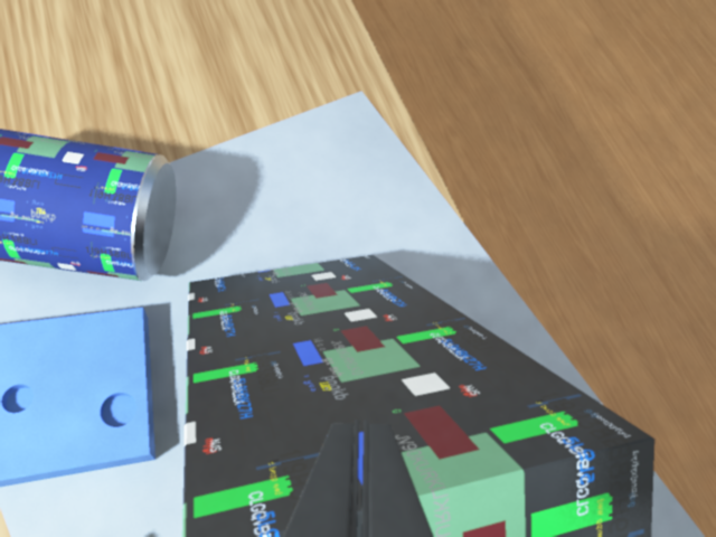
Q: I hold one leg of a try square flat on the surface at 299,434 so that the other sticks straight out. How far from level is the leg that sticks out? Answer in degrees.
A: 40 deg
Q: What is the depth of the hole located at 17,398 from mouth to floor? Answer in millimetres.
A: 7 mm
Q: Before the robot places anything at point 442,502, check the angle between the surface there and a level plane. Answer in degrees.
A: 40 deg
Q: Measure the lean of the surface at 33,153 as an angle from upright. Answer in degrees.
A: 79 deg
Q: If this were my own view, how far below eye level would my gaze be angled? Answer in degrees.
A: 61 deg
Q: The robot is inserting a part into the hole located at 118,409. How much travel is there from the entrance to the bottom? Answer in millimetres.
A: 6 mm
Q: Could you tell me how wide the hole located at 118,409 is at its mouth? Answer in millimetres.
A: 18 mm
